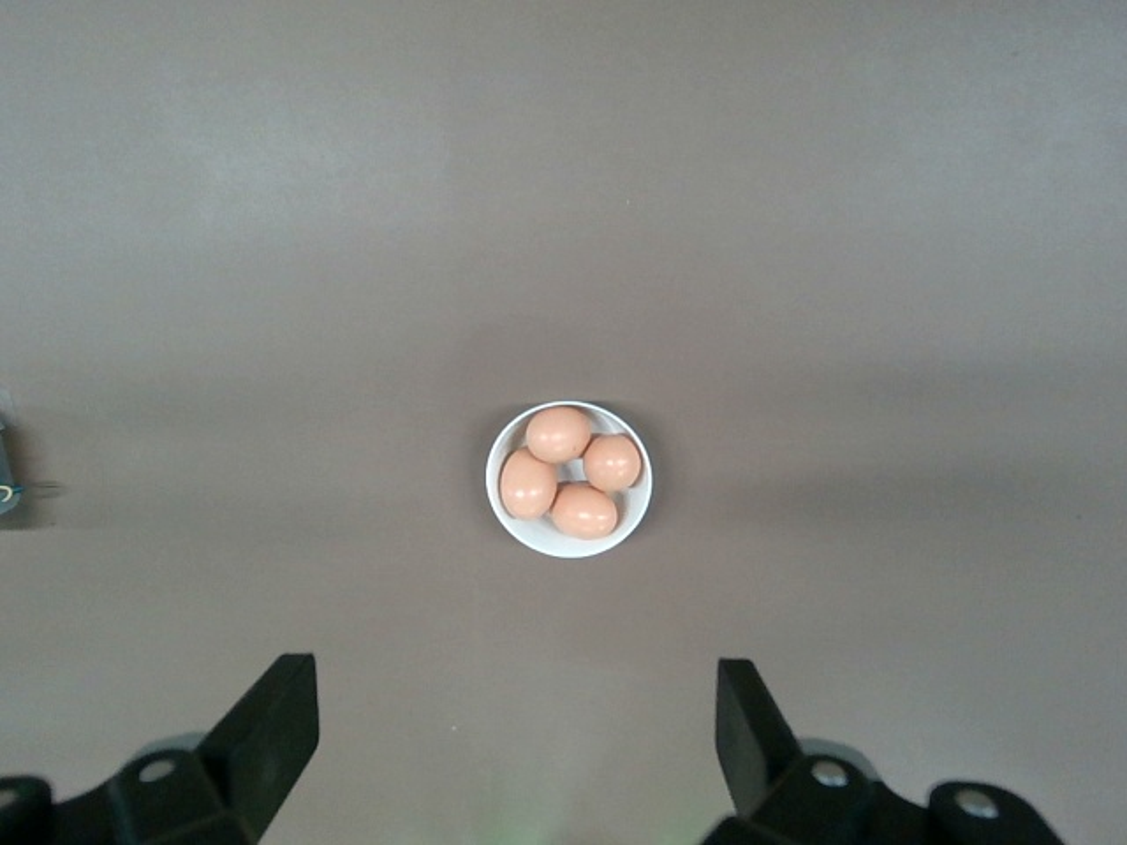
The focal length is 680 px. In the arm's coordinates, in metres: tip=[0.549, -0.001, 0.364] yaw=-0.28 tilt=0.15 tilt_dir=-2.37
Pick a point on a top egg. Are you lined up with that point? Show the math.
Top egg: at (557, 435)
Where the gripper would land: (583, 387)
Error right in the image ≈ -0.016 m
Error up in the image ≈ -0.023 m
Image right, in the arm's axes = (cos(yaw), sin(yaw)) = (cos(-0.28), sin(-0.28)) = (0.961, -0.276)
Image up, in the arm's axes = (-sin(yaw), cos(yaw)) = (0.276, 0.961)
Move = error right · image right + error up · image up = -0.016 · (0.961, -0.276) + (-0.023) · (0.276, 0.961) = (-0.022, -0.018) m
Target = tip + move = (0.549, -0.001) + (-0.022, -0.018) = (0.527, -0.019) m
Length of the move = √((-0.022)² + (-0.018)²) = 0.028 m
Lined up (within 0.02 m)? 0.028 ≥ 0.02, so no
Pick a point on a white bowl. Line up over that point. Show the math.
White bowl: at (537, 536)
Where the gripper would land: (583, 387)
Error right in the image ≈ -0.033 m
Error up in the image ≈ -0.105 m
Image right, in the arm's axes = (cos(yaw), sin(yaw)) = (cos(-0.28), sin(-0.28)) = (0.961, -0.276)
Image up, in the arm's axes = (-sin(yaw), cos(yaw)) = (0.276, 0.961)
Move = error right · image right + error up · image up = -0.033 · (0.961, -0.276) + (-0.105) · (0.276, 0.961) = (-0.061, -0.092) m
Target = tip + move = (0.549, -0.001) + (-0.061, -0.092) = (0.488, -0.093) m
Length of the move = √((-0.061)² + (-0.092)²) = 0.110 m
Lined up before moving (within 0.02 m)? 0.110 ≥ 0.02, so no
